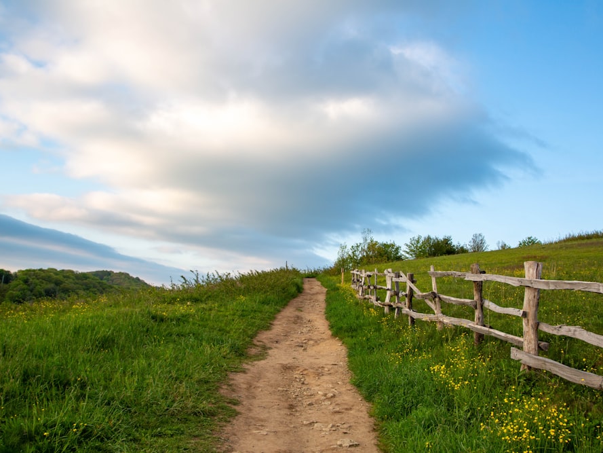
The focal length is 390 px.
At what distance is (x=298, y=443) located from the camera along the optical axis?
611cm

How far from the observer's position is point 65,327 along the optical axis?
9547 millimetres

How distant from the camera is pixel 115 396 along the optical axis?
6510 mm

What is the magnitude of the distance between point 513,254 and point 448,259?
705cm

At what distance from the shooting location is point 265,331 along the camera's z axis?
1389 centimetres

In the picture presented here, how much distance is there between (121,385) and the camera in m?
6.98

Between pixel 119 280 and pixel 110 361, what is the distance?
28989 mm

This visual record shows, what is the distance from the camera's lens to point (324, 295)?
27.0m

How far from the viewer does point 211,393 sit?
7.54 meters

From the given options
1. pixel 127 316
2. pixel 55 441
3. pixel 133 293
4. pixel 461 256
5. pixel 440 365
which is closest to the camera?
pixel 55 441

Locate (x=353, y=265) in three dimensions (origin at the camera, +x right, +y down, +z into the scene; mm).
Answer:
(8075, 6124, 61501)

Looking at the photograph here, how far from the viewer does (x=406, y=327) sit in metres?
12.0

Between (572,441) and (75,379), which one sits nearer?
(572,441)

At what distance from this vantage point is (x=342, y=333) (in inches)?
525

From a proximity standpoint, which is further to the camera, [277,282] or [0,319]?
[277,282]

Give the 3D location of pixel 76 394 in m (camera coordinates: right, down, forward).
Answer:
(-3.71, 2.77, 6.46)

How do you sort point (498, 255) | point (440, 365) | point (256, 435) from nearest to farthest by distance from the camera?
1. point (256, 435)
2. point (440, 365)
3. point (498, 255)

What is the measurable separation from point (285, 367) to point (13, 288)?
2243 centimetres

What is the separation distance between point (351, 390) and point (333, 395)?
1.66 ft

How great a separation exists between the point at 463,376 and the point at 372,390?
1.80 metres

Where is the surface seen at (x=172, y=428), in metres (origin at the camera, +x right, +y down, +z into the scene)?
(-1.98, 3.10, 6.02)

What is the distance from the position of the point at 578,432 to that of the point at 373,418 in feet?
10.2

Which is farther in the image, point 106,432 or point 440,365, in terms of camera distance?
point 440,365
